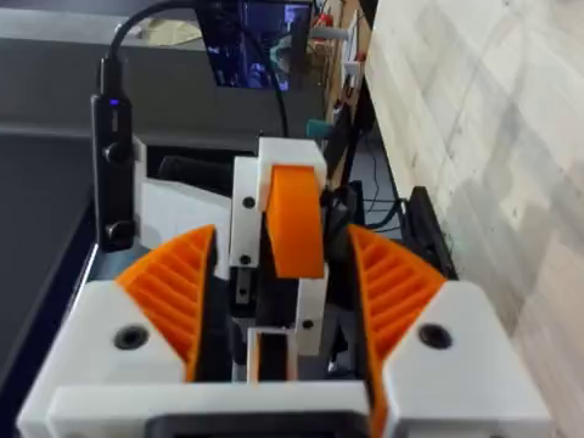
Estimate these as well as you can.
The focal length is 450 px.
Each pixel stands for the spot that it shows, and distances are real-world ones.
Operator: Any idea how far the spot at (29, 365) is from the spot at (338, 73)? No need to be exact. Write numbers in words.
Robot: One hundred eighty-two centimetres
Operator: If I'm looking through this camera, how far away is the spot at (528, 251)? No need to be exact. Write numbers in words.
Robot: Twenty-nine centimetres
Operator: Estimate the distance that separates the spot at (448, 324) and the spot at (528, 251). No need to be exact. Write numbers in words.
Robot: Twenty centimetres
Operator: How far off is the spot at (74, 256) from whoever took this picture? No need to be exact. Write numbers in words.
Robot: Two hundred twenty-three centimetres
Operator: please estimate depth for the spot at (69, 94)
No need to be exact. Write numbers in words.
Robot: Two hundred twenty-three centimetres
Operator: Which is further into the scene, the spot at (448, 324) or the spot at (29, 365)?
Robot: The spot at (29, 365)
